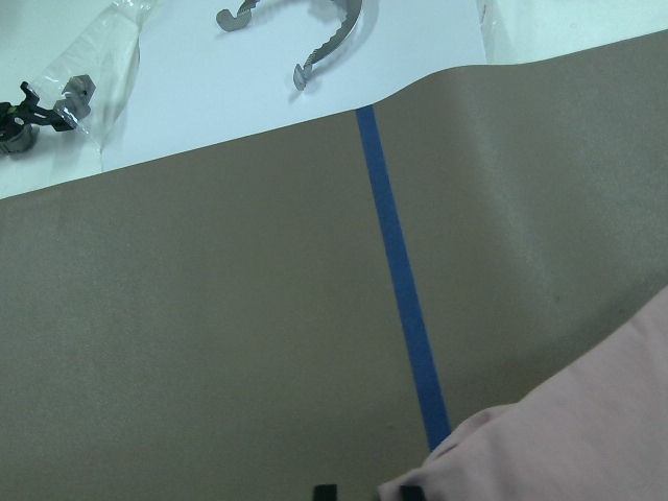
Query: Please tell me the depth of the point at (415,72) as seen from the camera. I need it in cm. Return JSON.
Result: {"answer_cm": 40.5}
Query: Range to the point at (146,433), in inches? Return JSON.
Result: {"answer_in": 8.9}
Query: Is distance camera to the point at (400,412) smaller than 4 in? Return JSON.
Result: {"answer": false}
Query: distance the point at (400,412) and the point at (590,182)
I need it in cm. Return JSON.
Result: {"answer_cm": 14.1}
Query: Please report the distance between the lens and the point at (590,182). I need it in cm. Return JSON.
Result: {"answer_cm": 23.2}
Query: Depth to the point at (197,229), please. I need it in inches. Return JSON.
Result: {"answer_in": 10.6}
